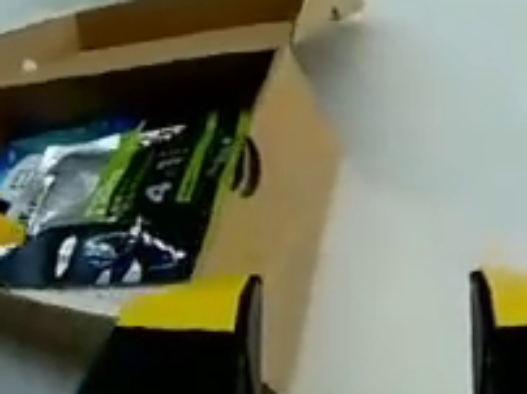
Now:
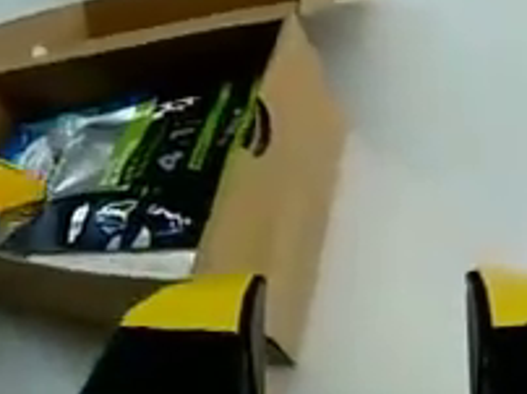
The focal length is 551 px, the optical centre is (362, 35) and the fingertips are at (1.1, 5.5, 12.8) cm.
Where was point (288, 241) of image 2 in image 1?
[280, 271]
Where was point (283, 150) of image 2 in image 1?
[273, 183]
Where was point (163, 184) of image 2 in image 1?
[153, 215]
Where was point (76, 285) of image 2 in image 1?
[63, 319]
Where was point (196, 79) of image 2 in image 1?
[185, 103]
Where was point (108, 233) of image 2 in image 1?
[97, 267]
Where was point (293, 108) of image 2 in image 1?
[284, 139]
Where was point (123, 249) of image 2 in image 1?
[113, 283]
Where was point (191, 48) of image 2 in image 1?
[180, 72]
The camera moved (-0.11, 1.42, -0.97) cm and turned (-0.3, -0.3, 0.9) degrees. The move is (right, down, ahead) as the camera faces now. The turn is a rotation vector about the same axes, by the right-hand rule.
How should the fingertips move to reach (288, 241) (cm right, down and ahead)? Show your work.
Same point in image 1: (280, 271)
Lens distortion: too large to triangulate
Estimated depth ≈ 23.8 cm
Right of the camera ≈ -3.4 cm
Down from the camera ≈ 9.4 cm
Offset = (right, down, depth) − fingertips = (-3.4, 9.4, 23.8) − (1.1, 5.5, 12.8) = (-4.5, 3.9, 11.0) cm
Between the fingers? no
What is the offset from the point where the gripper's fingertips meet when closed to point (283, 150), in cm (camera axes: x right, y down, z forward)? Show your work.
Same point in image 1: (273, 183)
Lens distortion: too large to triangulate
Estimated depth ≈ 24.8 cm
Right of the camera ≈ -3.7 cm
Down from the camera ≈ 5.3 cm
Offset = (right, down, depth) − fingertips = (-3.7, 5.3, 24.8) − (1.1, 5.5, 12.8) = (-4.8, -0.2, 12.0) cm
Between the fingers? no
